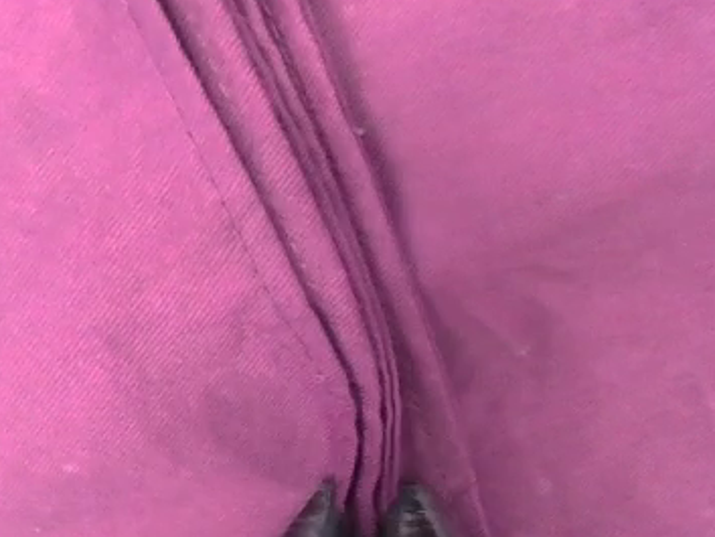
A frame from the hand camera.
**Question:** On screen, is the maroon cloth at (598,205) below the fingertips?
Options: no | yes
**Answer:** no

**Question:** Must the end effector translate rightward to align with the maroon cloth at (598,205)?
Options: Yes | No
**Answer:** Yes

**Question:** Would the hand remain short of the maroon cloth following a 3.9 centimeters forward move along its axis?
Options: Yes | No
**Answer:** No

